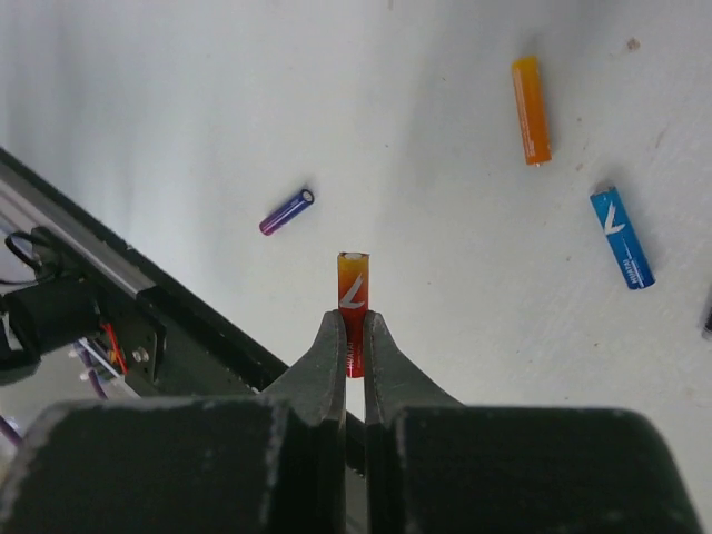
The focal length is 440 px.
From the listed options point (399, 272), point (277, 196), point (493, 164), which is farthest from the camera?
point (277, 196)

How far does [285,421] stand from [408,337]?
219mm

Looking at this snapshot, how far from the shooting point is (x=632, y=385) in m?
0.195

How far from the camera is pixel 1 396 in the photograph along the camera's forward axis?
2.250 feet

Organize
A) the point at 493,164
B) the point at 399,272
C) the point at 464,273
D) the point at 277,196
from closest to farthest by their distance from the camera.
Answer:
the point at 493,164 → the point at 464,273 → the point at 399,272 → the point at 277,196

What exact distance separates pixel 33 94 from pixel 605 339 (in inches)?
19.20

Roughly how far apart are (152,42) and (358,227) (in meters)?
0.195

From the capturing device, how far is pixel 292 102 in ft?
0.808

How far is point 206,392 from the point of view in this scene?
1.225ft

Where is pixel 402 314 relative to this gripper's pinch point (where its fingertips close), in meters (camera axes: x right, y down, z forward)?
(0.025, 0.008, 0.099)

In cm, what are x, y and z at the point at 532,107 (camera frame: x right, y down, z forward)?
(7.0, -6.6, 17.6)

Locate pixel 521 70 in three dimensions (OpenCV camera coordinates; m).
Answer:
(0.064, -0.080, 0.174)

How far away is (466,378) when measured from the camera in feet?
0.785

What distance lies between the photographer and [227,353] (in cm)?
35.4

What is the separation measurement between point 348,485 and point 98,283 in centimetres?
40.2

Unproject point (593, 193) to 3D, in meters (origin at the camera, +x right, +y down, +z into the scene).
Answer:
(0.097, -0.032, 0.181)

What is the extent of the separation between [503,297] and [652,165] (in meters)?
0.084

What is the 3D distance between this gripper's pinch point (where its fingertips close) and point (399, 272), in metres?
0.096

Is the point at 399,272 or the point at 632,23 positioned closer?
the point at 632,23

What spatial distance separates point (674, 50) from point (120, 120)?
35.0 centimetres

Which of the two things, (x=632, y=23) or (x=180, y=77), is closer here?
(x=632, y=23)

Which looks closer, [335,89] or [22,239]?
[335,89]

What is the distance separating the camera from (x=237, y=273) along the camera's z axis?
313 mm

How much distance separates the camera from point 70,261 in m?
0.413

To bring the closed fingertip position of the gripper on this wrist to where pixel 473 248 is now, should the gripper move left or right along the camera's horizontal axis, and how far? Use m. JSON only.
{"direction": "right", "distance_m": 0.057}

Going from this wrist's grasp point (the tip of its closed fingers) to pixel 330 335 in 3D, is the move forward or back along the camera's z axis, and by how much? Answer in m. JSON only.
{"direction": "back", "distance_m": 0.034}

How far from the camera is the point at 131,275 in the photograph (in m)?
0.399
